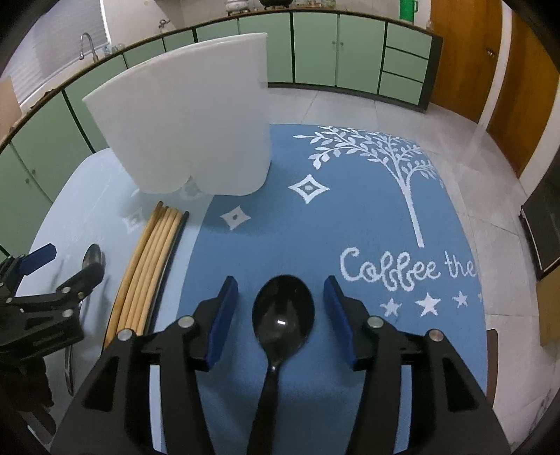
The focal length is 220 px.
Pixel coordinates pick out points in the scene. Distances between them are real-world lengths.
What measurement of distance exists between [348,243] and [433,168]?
161 mm

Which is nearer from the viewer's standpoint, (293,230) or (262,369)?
(262,369)

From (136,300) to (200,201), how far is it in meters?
0.100

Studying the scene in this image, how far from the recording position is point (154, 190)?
187 mm

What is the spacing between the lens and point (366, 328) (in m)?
0.074

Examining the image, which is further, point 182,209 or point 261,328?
point 182,209

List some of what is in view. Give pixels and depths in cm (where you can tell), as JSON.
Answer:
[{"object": "black plastic spoon", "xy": [282, 315], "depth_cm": 10.6}, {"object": "dark blue mat", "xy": [350, 217], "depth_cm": 16.1}, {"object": "wooden door", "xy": [508, 70]}]

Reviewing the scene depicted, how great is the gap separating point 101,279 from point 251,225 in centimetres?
14.0

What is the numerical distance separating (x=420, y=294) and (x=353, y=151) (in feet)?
0.509

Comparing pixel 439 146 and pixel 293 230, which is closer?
pixel 293 230

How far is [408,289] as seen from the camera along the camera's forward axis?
0.408 feet

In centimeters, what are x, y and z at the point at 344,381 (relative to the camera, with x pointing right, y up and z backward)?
(3.7, -8.8, -9.7)

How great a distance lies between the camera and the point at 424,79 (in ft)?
3.659

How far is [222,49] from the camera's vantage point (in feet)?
0.255

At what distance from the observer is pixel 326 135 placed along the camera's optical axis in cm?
22.4

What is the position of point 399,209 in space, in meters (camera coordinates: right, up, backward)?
(0.101, 0.016, -0.162)

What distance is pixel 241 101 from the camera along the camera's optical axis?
0.111m

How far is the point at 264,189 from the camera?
0.182 m
